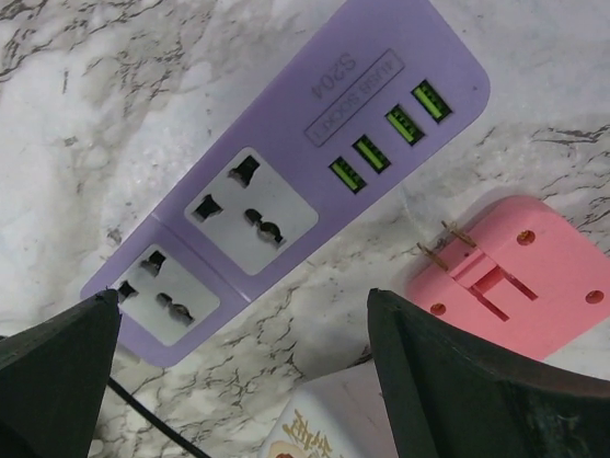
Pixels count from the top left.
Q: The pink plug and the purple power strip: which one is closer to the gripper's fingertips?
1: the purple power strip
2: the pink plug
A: 1
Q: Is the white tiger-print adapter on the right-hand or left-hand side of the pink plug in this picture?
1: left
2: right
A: 1
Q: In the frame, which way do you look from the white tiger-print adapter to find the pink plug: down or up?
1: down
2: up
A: 2
